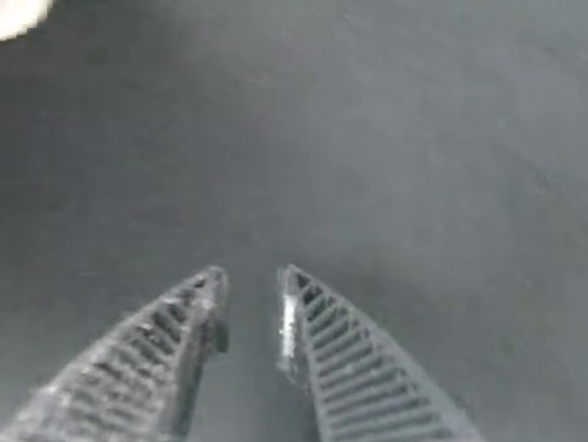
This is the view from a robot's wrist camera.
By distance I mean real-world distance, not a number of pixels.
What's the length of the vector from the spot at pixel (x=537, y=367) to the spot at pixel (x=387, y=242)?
6 cm
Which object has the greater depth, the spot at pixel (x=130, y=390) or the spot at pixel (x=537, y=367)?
the spot at pixel (x=537, y=367)
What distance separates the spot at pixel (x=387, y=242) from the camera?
18 cm
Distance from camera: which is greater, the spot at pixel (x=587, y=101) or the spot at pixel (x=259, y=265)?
the spot at pixel (x=587, y=101)
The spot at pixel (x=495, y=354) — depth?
18 cm
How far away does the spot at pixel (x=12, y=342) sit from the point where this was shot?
15 cm
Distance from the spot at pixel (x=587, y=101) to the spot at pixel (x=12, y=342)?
21 cm
